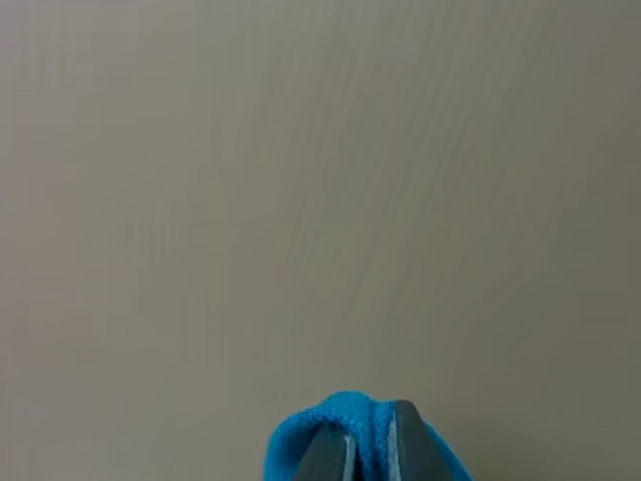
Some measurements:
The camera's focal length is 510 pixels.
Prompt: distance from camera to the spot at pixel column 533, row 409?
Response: 0.301 m

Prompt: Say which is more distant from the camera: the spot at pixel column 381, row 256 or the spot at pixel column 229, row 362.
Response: the spot at pixel column 229, row 362

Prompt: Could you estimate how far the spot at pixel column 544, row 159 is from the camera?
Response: 0.237 m

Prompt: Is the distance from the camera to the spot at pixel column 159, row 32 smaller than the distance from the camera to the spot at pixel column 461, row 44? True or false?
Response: false

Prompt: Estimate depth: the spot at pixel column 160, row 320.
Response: 0.352 m

